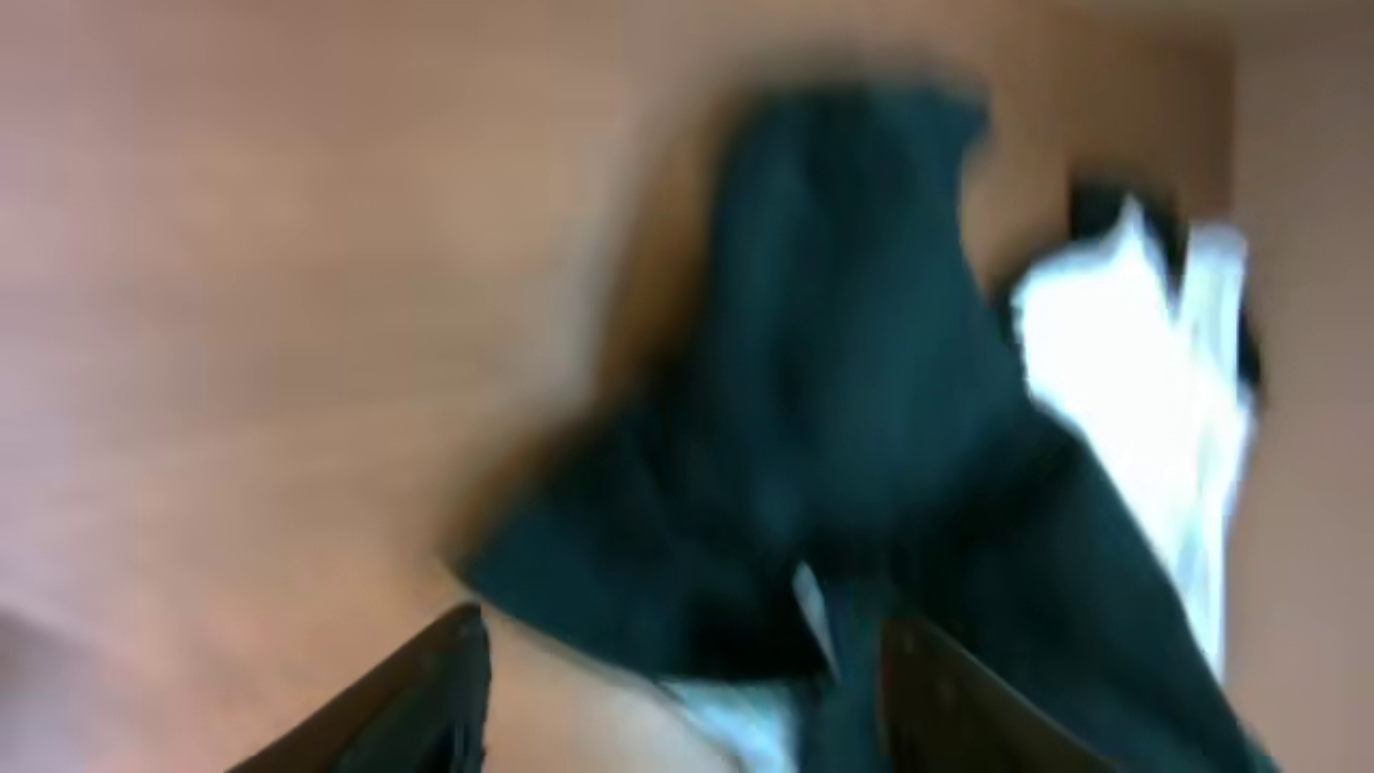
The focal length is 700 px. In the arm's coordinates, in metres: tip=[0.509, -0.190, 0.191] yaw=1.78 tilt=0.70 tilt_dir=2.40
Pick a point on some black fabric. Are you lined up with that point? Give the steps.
Black fabric: pixel (842, 447)
Going straight down, the gripper lands at: (380, 440)
Error right in the picture: about 0.211 m
Error up in the picture: about -0.015 m
Picture right, in the arm's axes = (cos(yaw), sin(yaw)) = (cos(1.78), sin(1.78)) = (-0.208, 0.978)
Picture up, in the arm's axes = (-sin(yaw), cos(yaw)) = (-0.978, -0.208)
Move = error right * picture right + error up * picture up = 0.211 * (-0.208, 0.978) + (-0.015) * (-0.978, -0.208) = (-0.029, 0.209) m
New position = tip + move = (0.509, -0.190) + (-0.029, 0.209) = (0.480, 0.019) m
Length of the move = sqrt((-0.029)^2 + 0.209^2) = 0.211 m
Lined up (within 0.02 m)? 0.211 >= 0.02, so no
